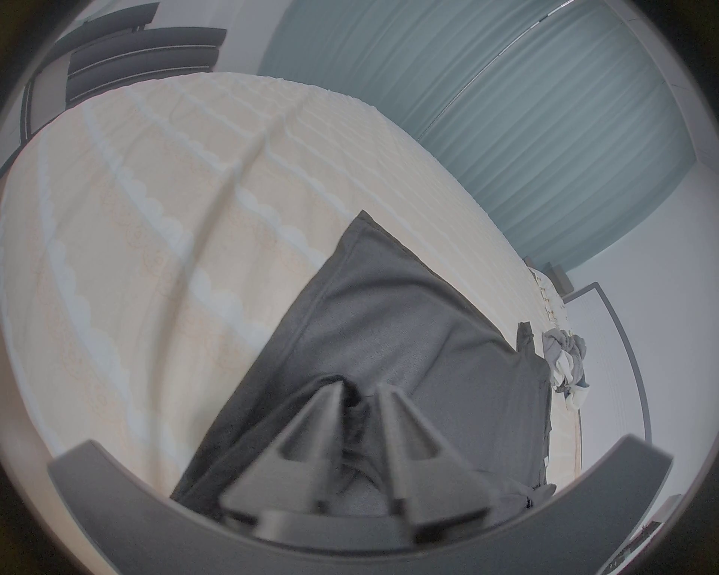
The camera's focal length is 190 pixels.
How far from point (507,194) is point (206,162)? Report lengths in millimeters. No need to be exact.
~1684mm

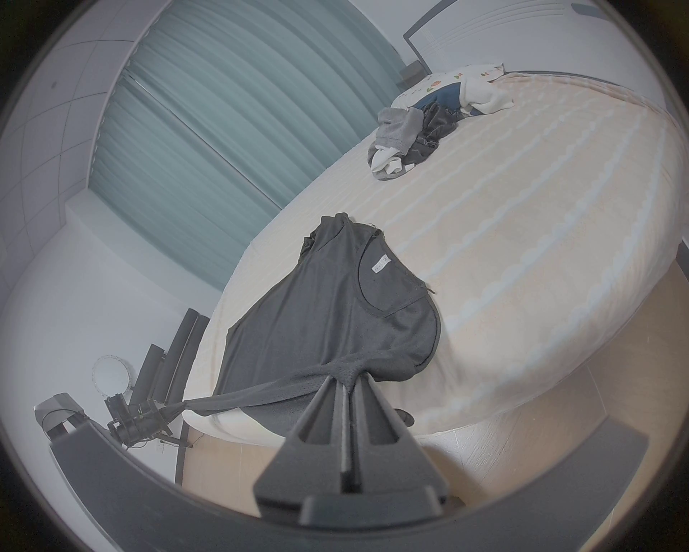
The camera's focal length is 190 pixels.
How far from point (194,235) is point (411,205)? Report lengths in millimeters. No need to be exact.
~2391mm

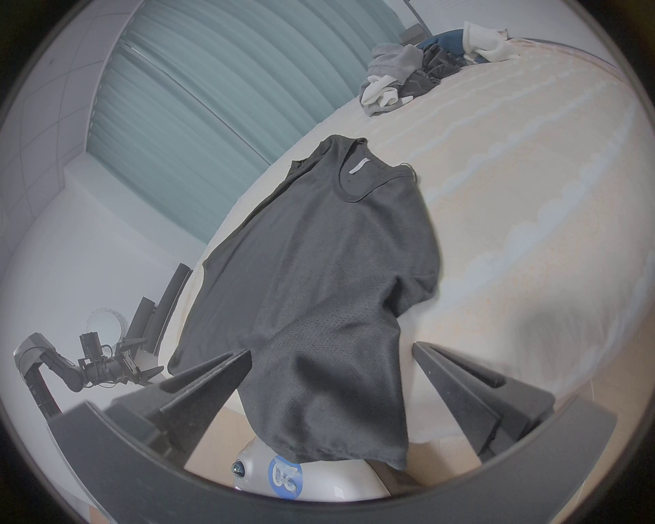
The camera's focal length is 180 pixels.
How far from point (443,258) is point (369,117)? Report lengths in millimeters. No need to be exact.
~440mm

